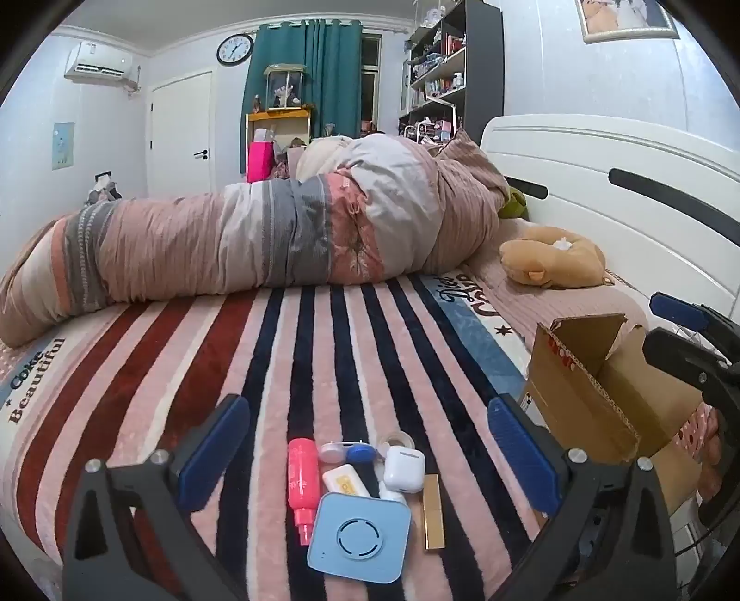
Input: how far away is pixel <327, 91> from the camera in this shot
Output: 2141 millimetres
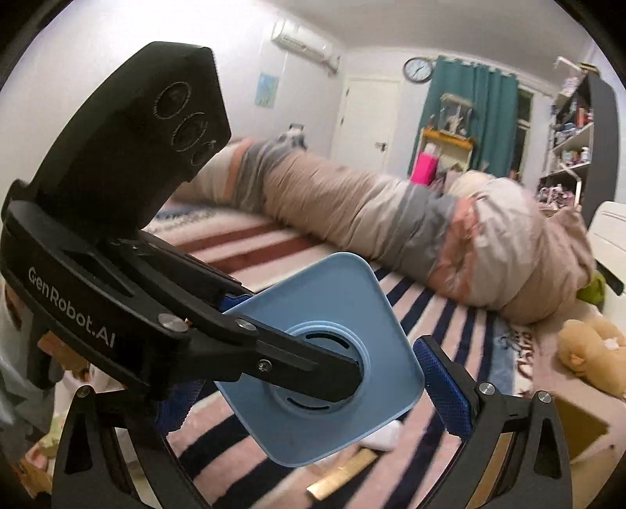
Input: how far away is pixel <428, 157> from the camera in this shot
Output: 2198 millimetres
